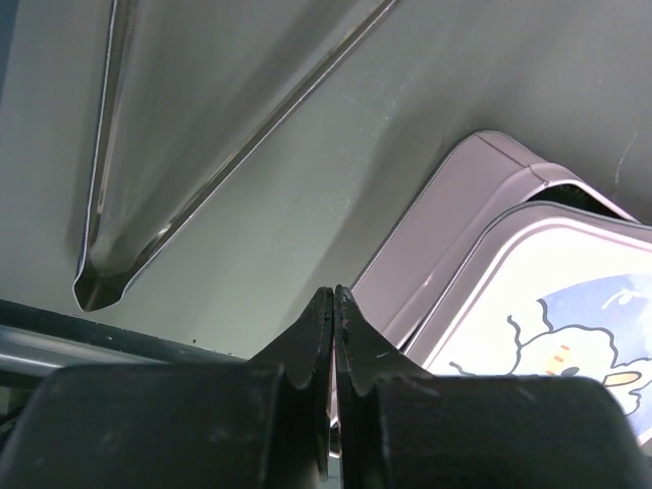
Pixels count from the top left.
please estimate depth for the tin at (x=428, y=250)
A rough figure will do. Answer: The distance between the lens and the tin at (x=428, y=250) is 17 centimetres.
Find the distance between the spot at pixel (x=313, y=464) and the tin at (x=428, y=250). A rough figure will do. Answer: The spot at pixel (x=313, y=464) and the tin at (x=428, y=250) sit about 12 centimetres from each other.
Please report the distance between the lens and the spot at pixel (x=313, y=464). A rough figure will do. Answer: The spot at pixel (x=313, y=464) is at a depth of 7 centimetres.
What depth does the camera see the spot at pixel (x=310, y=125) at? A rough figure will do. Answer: From the lens, the spot at pixel (x=310, y=125) is about 17 centimetres away.
